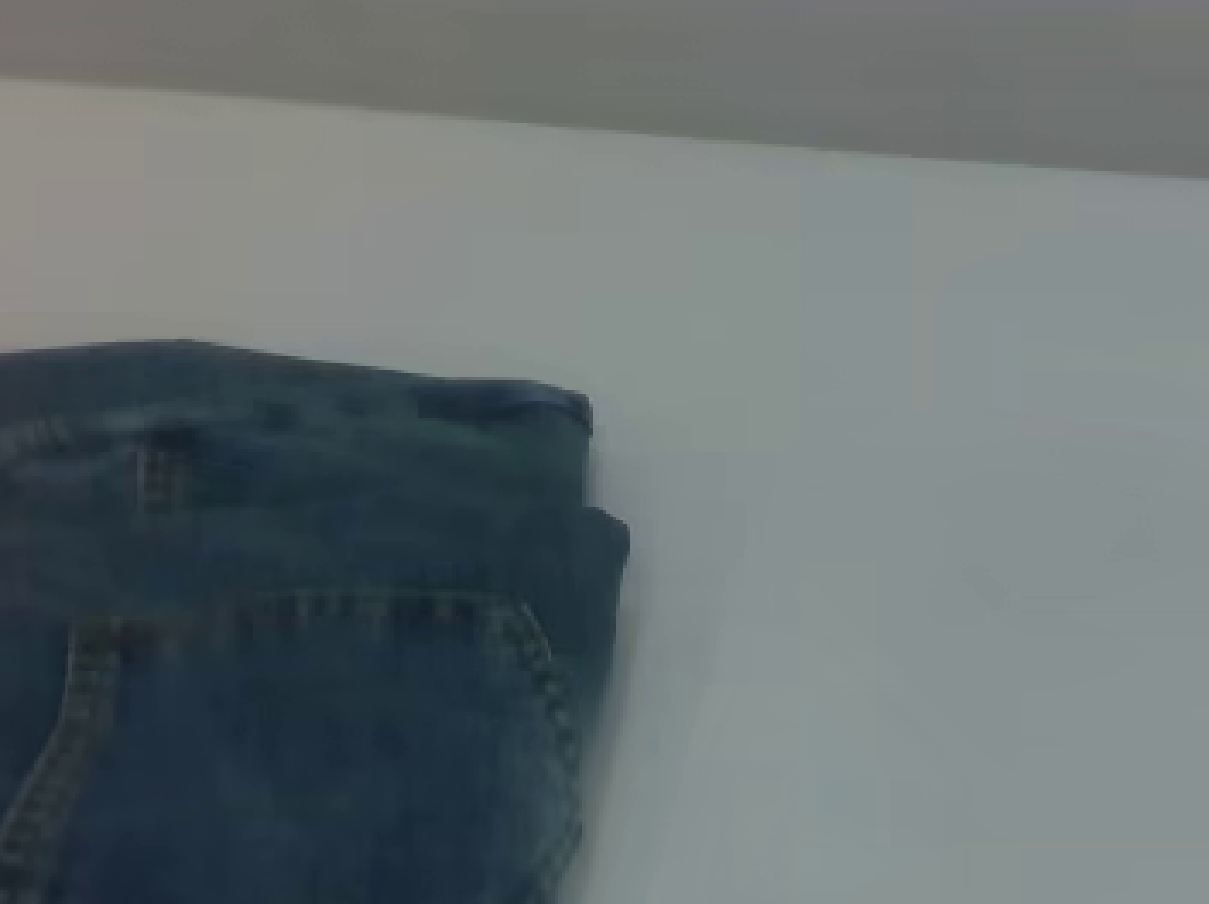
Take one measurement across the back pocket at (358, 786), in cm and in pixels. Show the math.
Actual span ≈ 12.8 cm
Opposite edges: (40, 757), (576, 806)
Span in the image = √((576 − 40)² + (806 − 757)²) = 538 px
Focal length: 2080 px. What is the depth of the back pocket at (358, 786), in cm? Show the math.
Distance = focal length × actual span ÷ span in the image = 2080 × 12.8 ÷ 538 = 49.5 cm
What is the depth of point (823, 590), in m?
0.61
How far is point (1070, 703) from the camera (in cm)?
58.2
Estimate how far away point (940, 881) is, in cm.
54.3
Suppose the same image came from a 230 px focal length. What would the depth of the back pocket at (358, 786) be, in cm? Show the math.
Distance = focal length × actual span ÷ span in the image = 230 × 12.8 ÷ 538 = 5.5 cm
